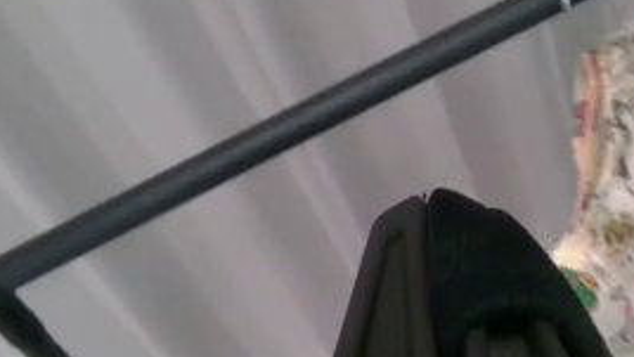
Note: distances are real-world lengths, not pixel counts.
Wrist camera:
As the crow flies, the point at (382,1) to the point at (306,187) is 35cm.
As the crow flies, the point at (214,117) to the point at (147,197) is 81cm.
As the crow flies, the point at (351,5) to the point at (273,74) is 16cm.
